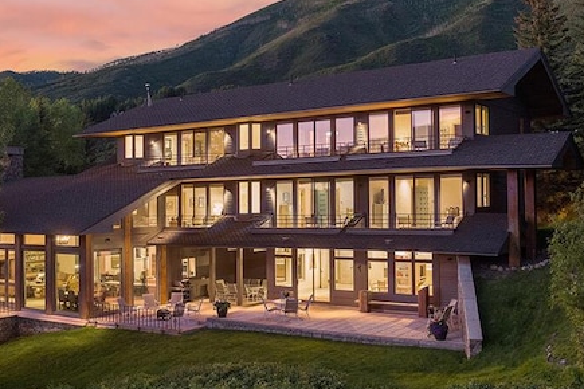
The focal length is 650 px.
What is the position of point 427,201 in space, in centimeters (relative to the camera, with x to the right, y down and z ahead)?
(529, 29, 2563)

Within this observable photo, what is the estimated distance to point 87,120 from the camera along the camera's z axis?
70.9 m

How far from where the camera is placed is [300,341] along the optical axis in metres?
20.1

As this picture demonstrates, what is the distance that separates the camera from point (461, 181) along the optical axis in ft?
82.4

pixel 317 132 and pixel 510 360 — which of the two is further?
pixel 317 132

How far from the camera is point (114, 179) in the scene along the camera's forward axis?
3180cm

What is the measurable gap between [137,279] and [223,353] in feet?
34.3

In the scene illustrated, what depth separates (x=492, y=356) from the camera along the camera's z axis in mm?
16982

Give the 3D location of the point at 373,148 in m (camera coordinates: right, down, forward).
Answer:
(3.42, -1.94, 27.38)

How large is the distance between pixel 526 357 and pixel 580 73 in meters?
24.5

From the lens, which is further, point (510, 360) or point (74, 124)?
point (74, 124)

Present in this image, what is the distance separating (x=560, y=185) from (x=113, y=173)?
22.7 meters

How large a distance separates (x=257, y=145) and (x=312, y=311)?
9508 mm

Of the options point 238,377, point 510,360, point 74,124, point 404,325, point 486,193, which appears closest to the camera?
point 238,377

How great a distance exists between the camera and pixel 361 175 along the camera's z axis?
26.5m

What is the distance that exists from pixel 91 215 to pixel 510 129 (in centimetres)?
1822

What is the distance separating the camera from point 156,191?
28080 mm

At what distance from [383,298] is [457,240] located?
3984 mm

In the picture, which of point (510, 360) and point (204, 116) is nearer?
point (510, 360)

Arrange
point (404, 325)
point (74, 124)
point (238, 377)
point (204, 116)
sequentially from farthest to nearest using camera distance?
point (74, 124)
point (204, 116)
point (404, 325)
point (238, 377)

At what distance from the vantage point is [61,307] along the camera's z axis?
2577cm

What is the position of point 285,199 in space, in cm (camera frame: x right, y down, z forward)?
(-31, 21, 2856)

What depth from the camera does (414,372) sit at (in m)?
16.6
